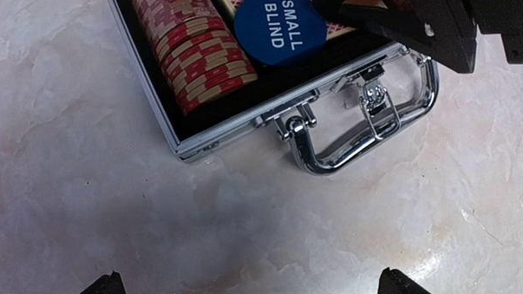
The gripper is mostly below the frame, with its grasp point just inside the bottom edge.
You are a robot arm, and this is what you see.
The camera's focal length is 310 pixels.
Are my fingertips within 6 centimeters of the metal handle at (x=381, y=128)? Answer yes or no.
No
